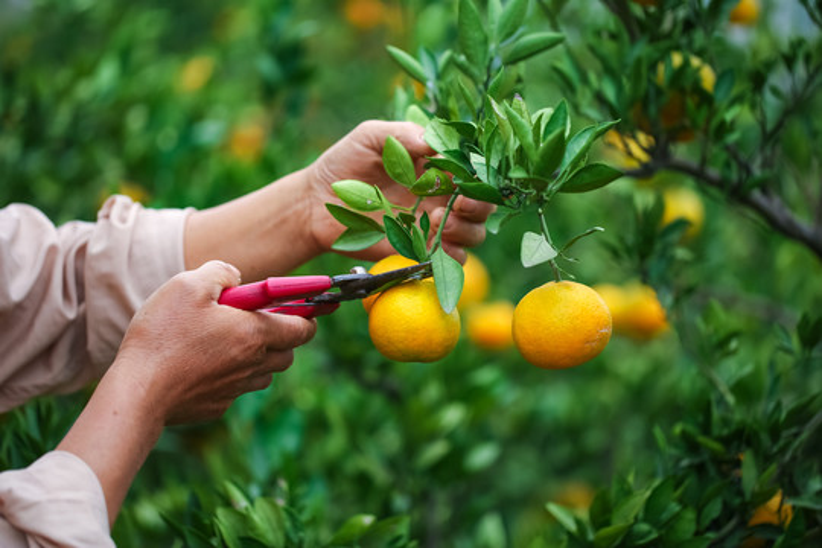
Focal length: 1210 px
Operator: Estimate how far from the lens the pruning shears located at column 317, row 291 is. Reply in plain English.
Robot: The range from the camera to the pruning shears located at column 317, row 291 is 82.0 centimetres.
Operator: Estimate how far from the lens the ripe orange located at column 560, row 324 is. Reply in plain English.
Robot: The range from the camera to the ripe orange located at column 560, row 324 is 78.4 centimetres.
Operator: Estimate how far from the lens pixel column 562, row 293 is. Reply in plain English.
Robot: The range from the camera to pixel column 562, row 293 is 79.2 centimetres.
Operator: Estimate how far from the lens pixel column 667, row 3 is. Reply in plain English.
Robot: The range from the camera to pixel column 667, row 3 is 95.2 centimetres.
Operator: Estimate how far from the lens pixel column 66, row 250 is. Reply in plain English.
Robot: The range from the camera to pixel column 66, row 250 is 98.2 centimetres.
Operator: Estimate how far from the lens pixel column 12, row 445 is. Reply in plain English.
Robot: The range from the camera to pixel column 12, row 445 is 96.2 centimetres.
